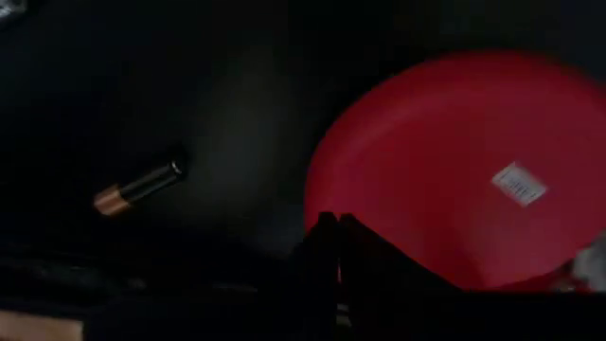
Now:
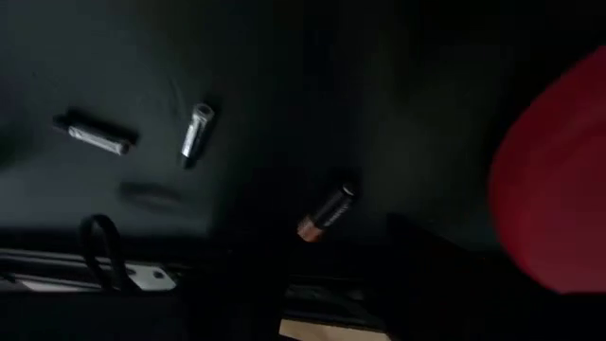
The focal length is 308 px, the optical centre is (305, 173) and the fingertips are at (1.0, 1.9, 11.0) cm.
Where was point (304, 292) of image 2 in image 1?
[63, 272]
